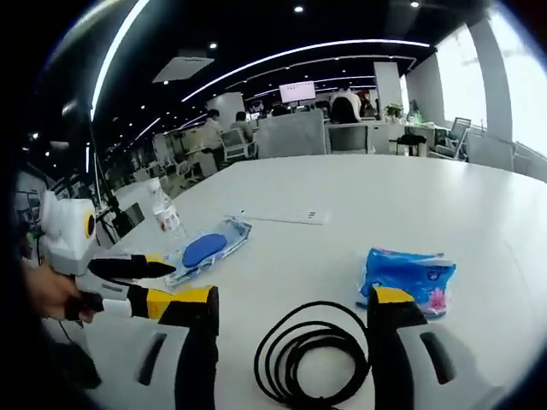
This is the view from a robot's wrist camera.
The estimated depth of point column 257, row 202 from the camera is 56.1 cm.
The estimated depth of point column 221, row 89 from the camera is 465.9 cm.
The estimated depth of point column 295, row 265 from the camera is 30.6 cm.
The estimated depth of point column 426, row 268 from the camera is 18.0 cm.
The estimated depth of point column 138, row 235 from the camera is 51.0 cm.
